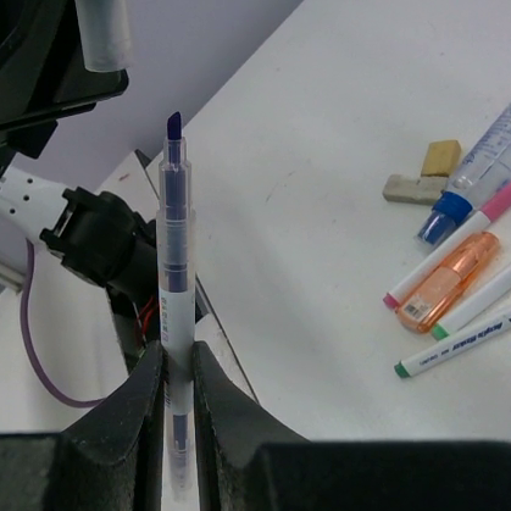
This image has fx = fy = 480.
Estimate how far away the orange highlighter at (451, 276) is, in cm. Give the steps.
True size ≈ 8.5 cm
Edges: (407, 326), (490, 234)
Size in pixels = √((490 − 407)² + (326 − 234)²) = 124 px
Distance from the camera = focal length × true size / size in pixels = 480 × 8.5 / 124 = 32.9 cm
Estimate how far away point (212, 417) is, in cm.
8.7
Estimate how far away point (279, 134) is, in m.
0.556
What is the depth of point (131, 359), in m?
0.545
